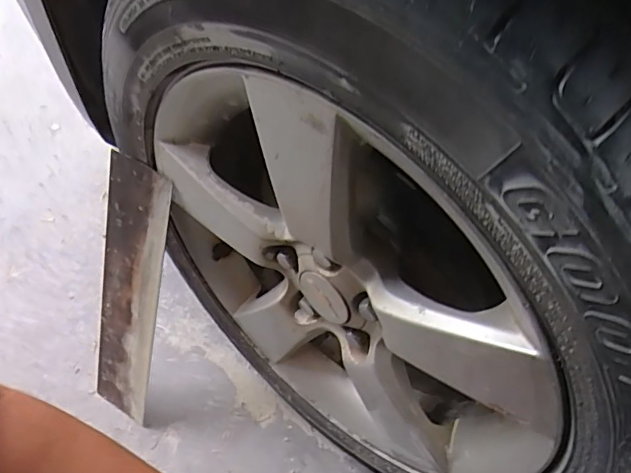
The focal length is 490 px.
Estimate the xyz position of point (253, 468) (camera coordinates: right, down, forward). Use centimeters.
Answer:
(-8.0, 30.3, 65.0)

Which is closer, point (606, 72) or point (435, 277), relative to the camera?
point (606, 72)

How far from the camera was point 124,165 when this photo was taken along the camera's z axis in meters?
0.534

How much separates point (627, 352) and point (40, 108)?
1168mm

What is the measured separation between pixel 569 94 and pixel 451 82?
1.95 inches

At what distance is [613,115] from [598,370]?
13.4 centimetres

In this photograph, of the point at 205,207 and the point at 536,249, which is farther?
the point at 205,207

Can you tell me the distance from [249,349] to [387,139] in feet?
1.508

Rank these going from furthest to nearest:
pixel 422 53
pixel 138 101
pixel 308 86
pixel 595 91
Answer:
1. pixel 138 101
2. pixel 308 86
3. pixel 422 53
4. pixel 595 91

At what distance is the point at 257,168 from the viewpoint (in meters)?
0.496

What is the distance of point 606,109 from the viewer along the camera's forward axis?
196mm

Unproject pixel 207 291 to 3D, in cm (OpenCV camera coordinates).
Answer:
(-13.6, 6.9, 63.7)

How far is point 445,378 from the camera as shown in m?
0.370

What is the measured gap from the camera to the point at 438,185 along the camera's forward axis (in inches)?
10.21

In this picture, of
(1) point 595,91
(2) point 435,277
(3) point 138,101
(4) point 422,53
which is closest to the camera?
(1) point 595,91

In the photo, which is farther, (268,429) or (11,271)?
(11,271)

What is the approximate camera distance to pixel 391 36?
0.749ft

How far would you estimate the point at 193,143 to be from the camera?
0.479 m

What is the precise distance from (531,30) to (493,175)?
2.44 inches

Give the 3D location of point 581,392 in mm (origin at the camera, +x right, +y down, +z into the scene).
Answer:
(150, 88, 272)

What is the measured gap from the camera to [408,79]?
23.1cm

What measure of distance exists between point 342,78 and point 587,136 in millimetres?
122

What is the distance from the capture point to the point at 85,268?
847 millimetres
